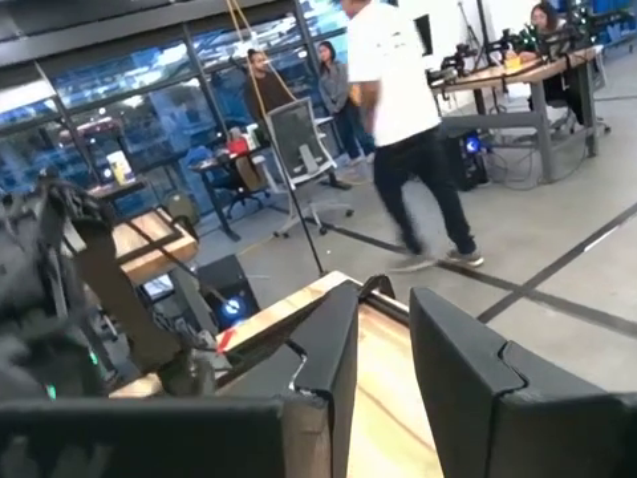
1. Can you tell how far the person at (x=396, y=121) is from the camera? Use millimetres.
The distance from the camera to the person at (x=396, y=121) is 2262 millimetres.
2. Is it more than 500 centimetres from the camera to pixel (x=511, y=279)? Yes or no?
no
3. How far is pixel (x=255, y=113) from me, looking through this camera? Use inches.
The camera sees pixel (x=255, y=113) at a depth of 182.0 inches.
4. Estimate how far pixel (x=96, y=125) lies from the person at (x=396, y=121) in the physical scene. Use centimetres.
In the real scene, the person at (x=396, y=121) and pixel (x=96, y=125) are separated by 339.0 centimetres, point to point.
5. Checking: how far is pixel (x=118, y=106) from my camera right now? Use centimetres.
The camera is separated from pixel (x=118, y=106) by 443.1 centimetres.
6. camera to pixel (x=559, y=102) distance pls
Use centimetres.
In camera coordinates, pixel (x=559, y=102) has a depth of 327.4 centimetres.
